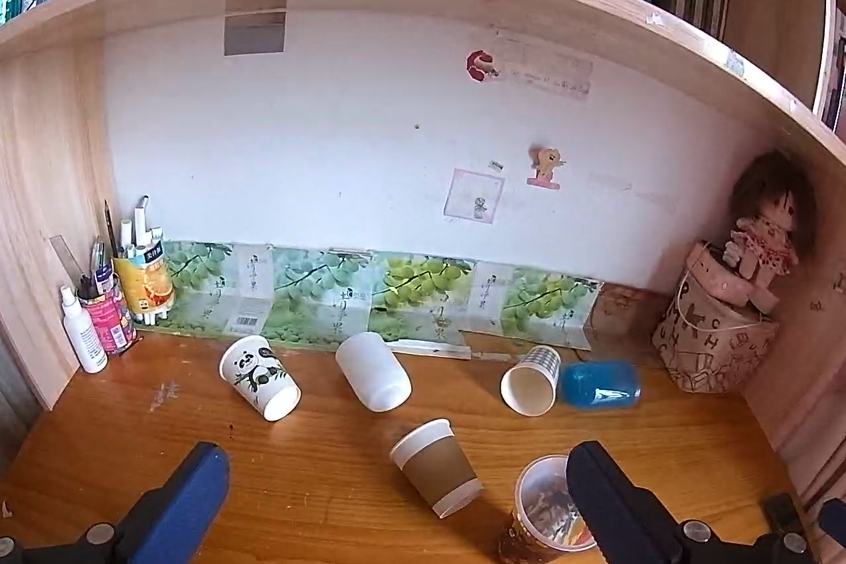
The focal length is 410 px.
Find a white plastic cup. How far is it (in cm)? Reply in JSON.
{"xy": [372, 371], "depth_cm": 47.5}
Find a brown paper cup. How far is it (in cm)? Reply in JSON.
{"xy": [437, 477], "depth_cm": 37.0}
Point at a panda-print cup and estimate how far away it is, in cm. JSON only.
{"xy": [259, 378], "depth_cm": 43.9}
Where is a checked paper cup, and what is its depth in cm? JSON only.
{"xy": [532, 381], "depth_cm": 49.2}
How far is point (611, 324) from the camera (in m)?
0.66
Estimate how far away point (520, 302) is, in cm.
63.9
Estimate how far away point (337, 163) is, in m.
0.51
